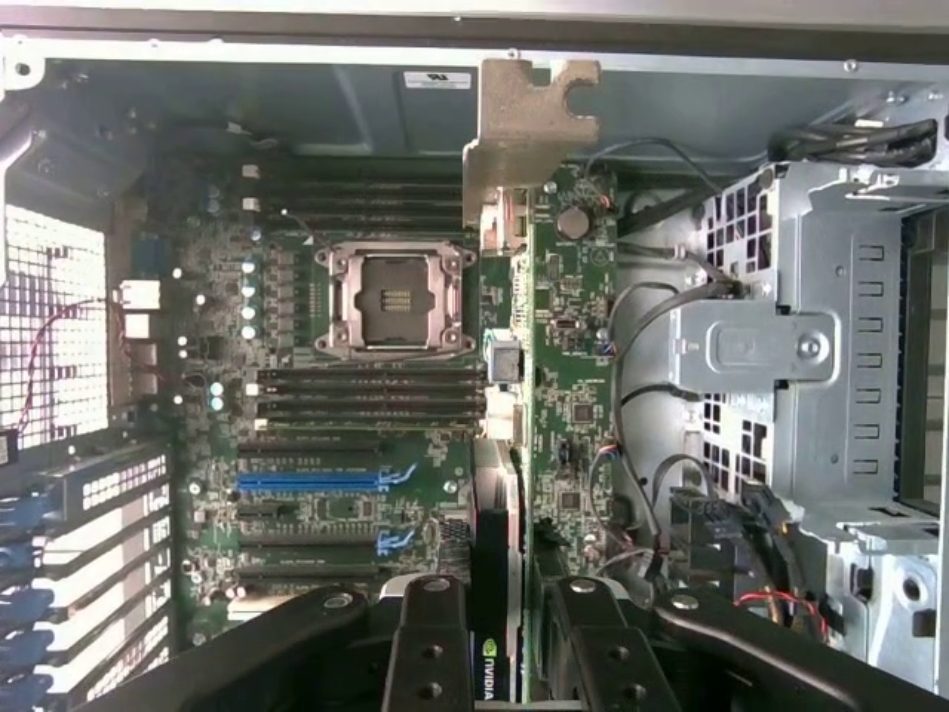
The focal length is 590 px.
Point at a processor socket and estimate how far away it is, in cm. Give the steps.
Pixel: (393, 289)
Edges: (329, 301), (461, 301)
Size in pixels = 461 - 329 = 132 px
True size ≈ 8.4 cm
Depth = focal length * true size / size in pixels = 590 * 8.4 / 132 = 37.5 cm
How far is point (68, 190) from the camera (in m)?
0.284
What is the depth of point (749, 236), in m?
0.335
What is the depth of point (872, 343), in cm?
30.6
